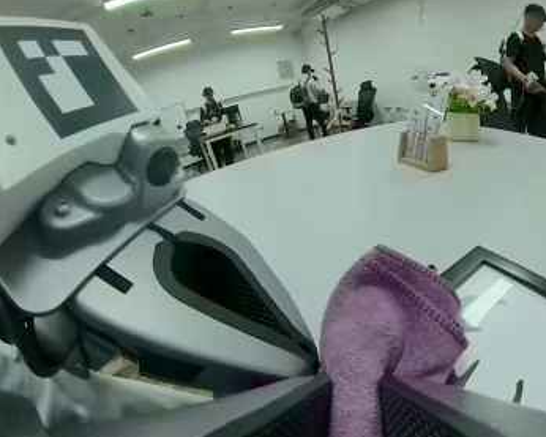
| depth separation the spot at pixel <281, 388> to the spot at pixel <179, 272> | 37 millimetres |
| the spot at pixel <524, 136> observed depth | 486 millimetres |
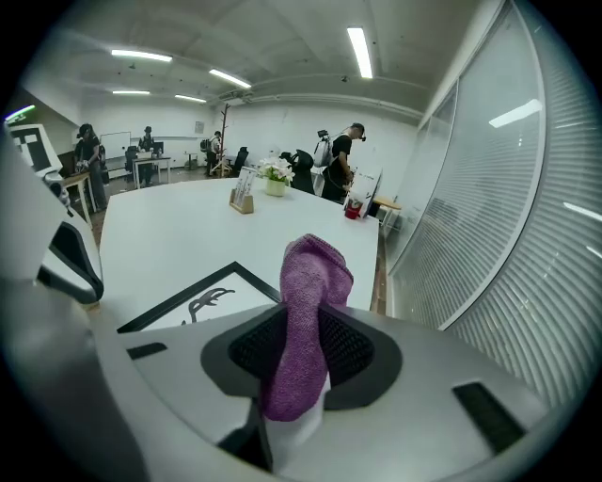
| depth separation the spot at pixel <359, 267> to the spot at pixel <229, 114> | 4085 millimetres |
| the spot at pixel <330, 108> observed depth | 3086 millimetres |
